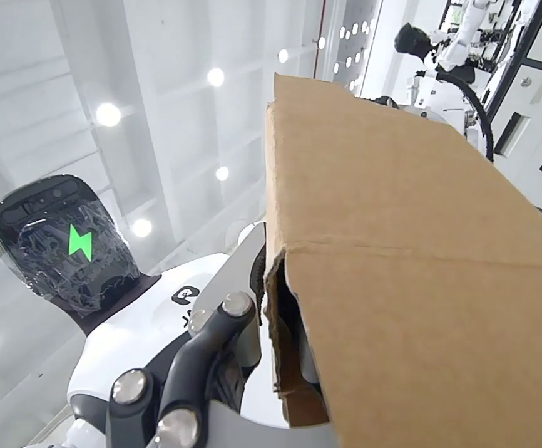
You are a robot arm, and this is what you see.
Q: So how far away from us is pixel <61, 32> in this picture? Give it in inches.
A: About 119.9 in
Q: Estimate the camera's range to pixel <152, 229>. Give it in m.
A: About 4.611 m
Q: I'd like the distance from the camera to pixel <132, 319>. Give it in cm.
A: About 39.6 cm
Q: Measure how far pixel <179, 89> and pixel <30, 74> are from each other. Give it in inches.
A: About 64.5 in
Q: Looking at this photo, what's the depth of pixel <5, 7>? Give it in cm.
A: About 262.5 cm
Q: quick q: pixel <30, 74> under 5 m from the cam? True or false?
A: True
